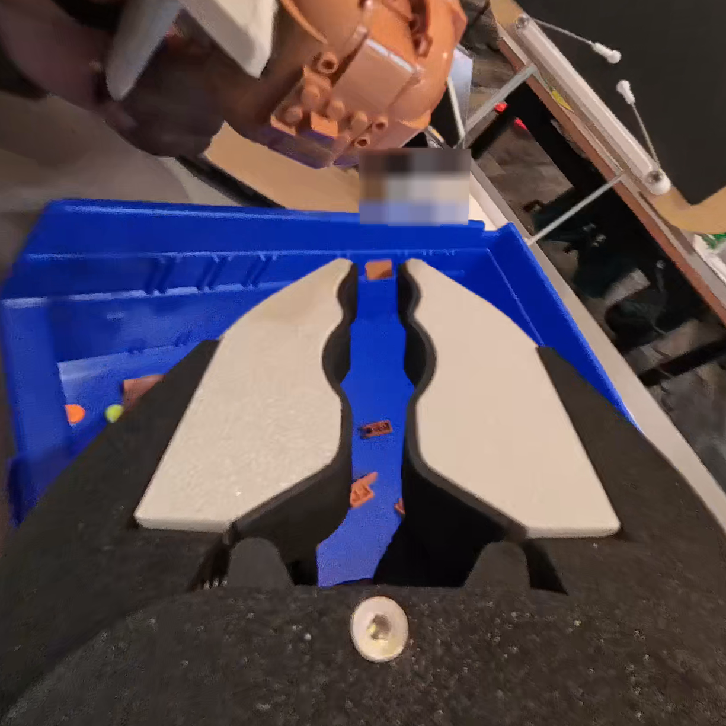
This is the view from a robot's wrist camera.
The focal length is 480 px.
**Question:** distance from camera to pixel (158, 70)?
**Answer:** 0.166 meters

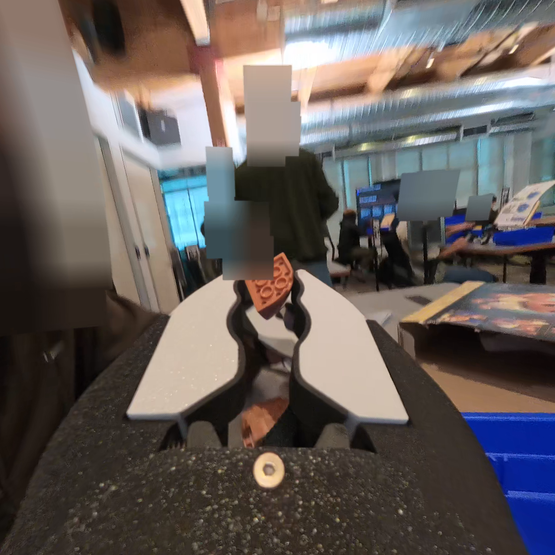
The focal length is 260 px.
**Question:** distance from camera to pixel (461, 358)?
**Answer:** 0.400 meters

